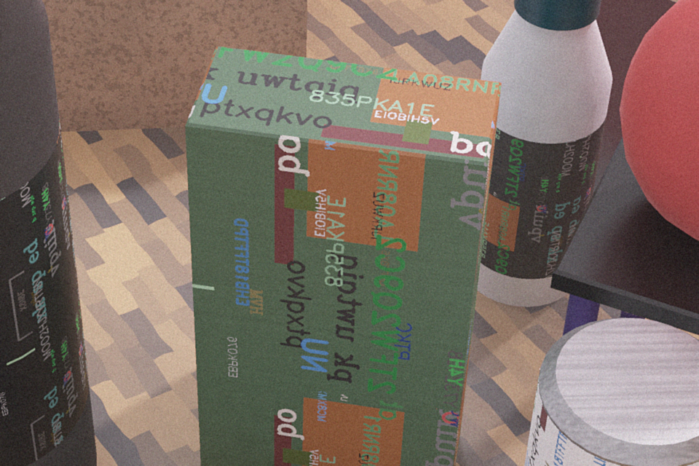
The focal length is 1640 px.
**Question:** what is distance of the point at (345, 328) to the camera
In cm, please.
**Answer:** 50.5cm

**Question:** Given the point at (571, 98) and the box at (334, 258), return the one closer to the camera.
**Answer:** the box at (334, 258)

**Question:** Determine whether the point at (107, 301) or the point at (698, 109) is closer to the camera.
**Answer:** the point at (698, 109)

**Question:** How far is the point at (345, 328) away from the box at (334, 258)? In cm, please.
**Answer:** 2.9cm

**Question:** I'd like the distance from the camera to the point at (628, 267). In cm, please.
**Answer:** 47.5cm

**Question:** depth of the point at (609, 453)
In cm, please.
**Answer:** 41.4cm

